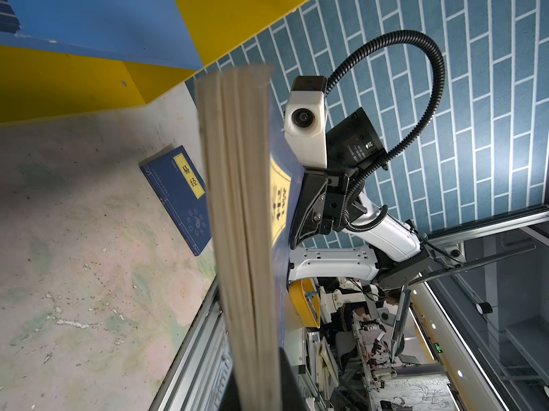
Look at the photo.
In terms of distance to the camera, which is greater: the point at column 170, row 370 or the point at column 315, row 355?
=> the point at column 315, row 355
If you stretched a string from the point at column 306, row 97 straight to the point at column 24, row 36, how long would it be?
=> Roughly 0.185 m in a straight line.
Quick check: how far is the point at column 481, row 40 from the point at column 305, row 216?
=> ~0.670 m
